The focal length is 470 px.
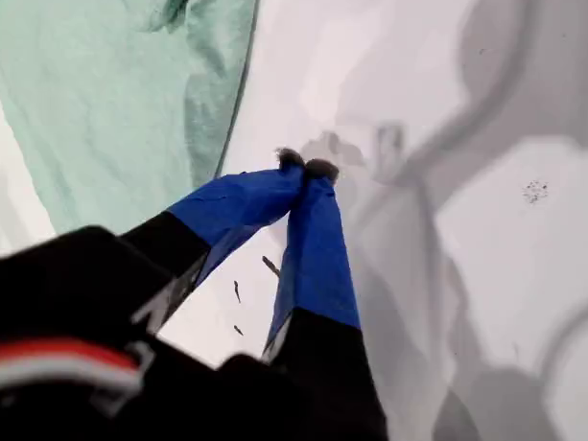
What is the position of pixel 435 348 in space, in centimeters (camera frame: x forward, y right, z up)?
(14.1, 4.2, -3.8)

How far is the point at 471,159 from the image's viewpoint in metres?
0.121

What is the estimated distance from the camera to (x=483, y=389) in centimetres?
13.0

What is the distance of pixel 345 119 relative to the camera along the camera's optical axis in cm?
15.3

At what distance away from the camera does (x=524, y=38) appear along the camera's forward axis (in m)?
0.107

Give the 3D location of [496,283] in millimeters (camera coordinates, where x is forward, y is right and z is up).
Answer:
(122, 52, -16)

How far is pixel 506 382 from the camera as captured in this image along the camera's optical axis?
12.4cm

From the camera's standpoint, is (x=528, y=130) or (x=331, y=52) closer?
(x=528, y=130)

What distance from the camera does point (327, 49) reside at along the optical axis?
6.16 inches

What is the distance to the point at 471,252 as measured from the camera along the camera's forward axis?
126mm

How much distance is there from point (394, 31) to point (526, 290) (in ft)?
0.257

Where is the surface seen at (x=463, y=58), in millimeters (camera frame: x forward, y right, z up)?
(119, 43, 41)

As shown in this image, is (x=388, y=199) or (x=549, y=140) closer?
(x=549, y=140)

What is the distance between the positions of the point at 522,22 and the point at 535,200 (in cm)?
4.1

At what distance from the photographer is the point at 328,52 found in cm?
15.6

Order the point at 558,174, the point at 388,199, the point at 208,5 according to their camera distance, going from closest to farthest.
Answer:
the point at 558,174, the point at 388,199, the point at 208,5

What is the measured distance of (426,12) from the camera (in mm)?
125

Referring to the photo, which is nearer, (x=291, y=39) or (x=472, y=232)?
(x=472, y=232)

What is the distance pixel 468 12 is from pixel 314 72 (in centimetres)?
5.9

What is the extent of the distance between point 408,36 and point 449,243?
0.192 feet

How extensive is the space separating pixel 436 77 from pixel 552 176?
39 mm

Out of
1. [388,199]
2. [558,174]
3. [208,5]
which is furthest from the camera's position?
[208,5]
